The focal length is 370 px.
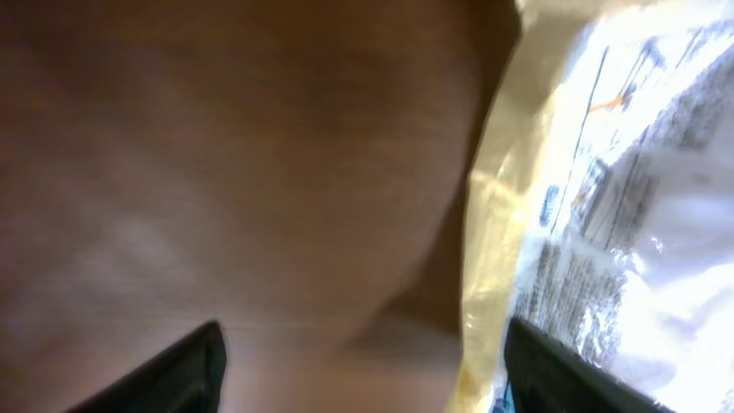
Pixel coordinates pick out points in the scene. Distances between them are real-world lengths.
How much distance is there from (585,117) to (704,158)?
0.039 m

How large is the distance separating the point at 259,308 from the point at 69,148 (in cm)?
9.6

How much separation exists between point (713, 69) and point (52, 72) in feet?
0.675

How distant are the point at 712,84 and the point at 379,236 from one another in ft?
0.378

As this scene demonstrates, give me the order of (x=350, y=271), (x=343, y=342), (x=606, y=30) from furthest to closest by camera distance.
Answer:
(x=343, y=342) > (x=350, y=271) > (x=606, y=30)

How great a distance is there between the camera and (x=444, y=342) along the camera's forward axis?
17.7 centimetres

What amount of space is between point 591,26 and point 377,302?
0.127 m

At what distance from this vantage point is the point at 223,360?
0.308 ft

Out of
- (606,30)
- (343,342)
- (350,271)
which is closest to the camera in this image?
(606,30)

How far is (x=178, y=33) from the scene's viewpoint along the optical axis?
11.2cm

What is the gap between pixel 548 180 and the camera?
0.120 m

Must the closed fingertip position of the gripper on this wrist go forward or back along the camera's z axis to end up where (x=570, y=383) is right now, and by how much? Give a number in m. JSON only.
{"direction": "back", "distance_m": 0.029}

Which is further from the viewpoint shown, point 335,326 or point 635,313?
point 335,326

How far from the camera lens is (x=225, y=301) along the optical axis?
0.167 meters

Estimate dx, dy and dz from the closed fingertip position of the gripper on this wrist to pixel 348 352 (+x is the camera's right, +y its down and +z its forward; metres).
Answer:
(-0.009, 0.037, 0.087)

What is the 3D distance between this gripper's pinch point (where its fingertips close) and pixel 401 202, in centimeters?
5.9

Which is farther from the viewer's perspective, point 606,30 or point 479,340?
point 479,340

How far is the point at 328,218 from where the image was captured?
144 millimetres

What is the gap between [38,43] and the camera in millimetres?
115

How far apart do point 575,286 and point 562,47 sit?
0.081 metres

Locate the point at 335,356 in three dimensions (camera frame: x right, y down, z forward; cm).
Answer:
(-1.6, 7.3, 18.3)

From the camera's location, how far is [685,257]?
12.7 centimetres

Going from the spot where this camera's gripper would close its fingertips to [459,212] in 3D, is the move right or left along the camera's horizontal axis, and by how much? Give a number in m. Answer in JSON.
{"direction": "right", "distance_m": 0.036}

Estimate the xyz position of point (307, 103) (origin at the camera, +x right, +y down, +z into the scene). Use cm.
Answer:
(-2.0, -3.4, 12.2)

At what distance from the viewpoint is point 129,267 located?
0.159 meters

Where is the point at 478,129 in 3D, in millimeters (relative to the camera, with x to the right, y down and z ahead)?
(37, -26, 125)
